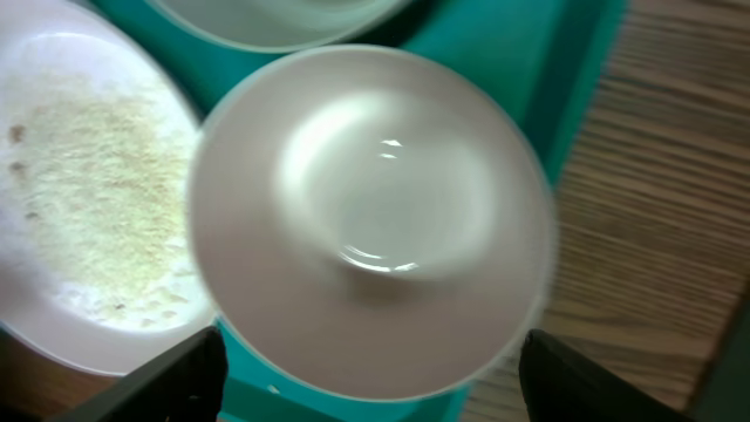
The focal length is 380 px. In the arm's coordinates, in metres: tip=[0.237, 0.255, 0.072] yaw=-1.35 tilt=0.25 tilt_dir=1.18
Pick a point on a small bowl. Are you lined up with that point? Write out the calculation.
Small bowl: pixel (274, 25)
Spot straight below the gripper: (407, 242)
Error right in the image ~ -0.047 m
Error up in the image ~ 0.084 m
Image right, in the arm's axes = (cos(yaw), sin(yaw)) = (cos(-1.35), sin(-1.35)) = (0.219, -0.976)
Image up, in the arm's axes = (-sin(yaw), cos(yaw)) = (0.976, 0.219)
Move = error right * image right + error up * image up = -0.047 * (0.219, -0.976) + 0.084 * (0.976, 0.219) = (0.072, 0.064) m
Target = tip + move = (0.237, 0.255) + (0.072, 0.064) = (0.309, 0.319) m
Length of the move = sqrt(0.072**2 + 0.064**2) = 0.096 m
Lined up (within 0.02 m)? 0.096 >= 0.02, so no
